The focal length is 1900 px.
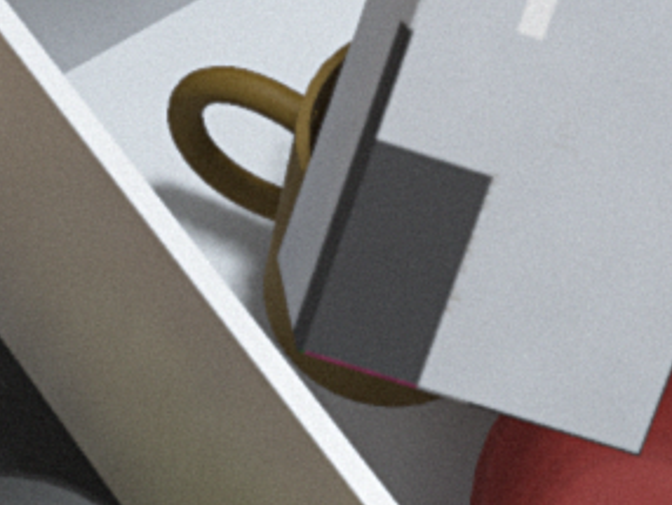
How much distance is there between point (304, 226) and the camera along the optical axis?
40.0 cm

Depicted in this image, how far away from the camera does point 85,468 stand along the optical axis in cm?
51.4

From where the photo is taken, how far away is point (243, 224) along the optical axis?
54.9 cm

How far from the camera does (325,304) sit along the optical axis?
354 mm

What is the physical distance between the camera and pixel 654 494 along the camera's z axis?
52.4cm
